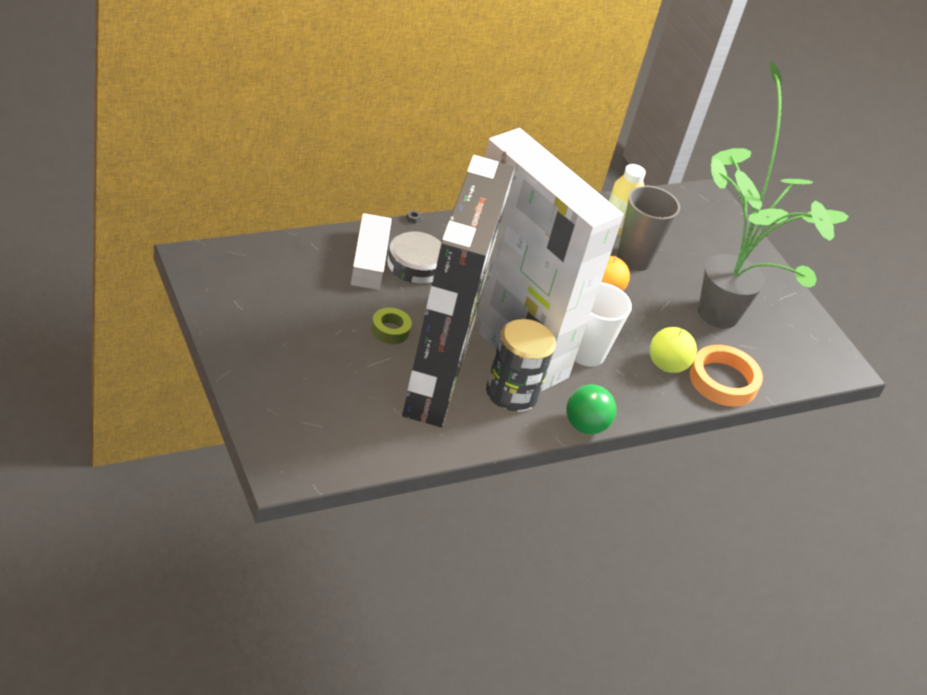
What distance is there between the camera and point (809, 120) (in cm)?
423.0

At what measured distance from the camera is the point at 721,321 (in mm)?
2117

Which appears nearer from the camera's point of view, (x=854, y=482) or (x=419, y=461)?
(x=419, y=461)

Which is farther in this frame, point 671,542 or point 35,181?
point 35,181

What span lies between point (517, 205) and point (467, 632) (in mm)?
1090

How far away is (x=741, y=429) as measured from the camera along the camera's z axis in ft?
10.525

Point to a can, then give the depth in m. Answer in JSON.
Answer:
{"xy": [414, 256], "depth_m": 2.061}

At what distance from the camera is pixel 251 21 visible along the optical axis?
7.248 feet

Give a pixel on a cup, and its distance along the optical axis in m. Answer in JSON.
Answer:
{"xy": [646, 225], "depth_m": 2.120}

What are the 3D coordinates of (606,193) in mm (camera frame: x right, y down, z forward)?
(235, -252, 2324)

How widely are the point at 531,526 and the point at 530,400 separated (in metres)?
1.023

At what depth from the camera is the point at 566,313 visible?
185.8 centimetres

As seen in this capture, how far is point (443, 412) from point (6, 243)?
170.8 cm

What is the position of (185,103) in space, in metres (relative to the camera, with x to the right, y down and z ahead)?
(-0.444, -0.390, 2.269)

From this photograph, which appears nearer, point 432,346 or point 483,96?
point 432,346

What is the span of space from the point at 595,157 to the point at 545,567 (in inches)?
32.02

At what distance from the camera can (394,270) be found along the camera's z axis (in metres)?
2.069

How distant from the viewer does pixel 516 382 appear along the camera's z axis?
1877 millimetres

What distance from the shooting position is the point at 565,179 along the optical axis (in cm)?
181.8
